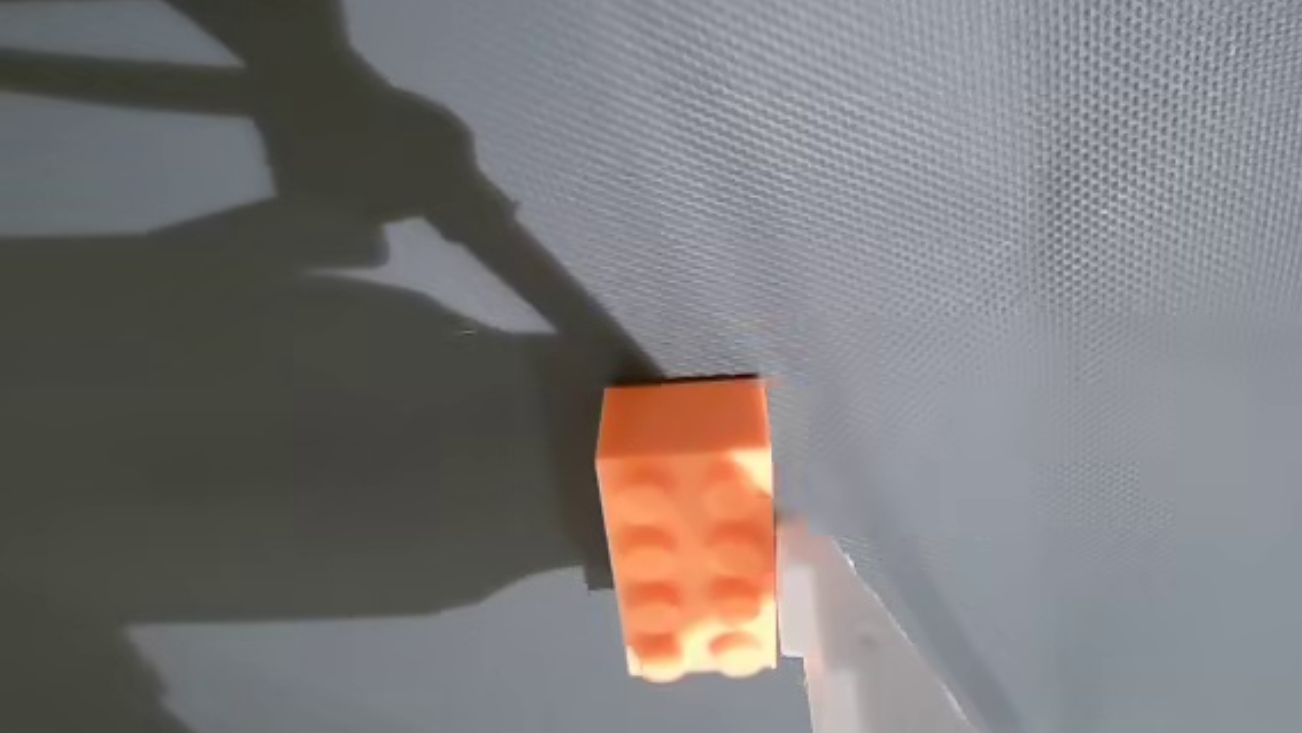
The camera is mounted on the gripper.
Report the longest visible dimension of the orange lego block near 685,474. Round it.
4cm

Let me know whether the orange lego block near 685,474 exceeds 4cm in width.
nope

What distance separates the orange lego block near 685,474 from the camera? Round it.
10cm

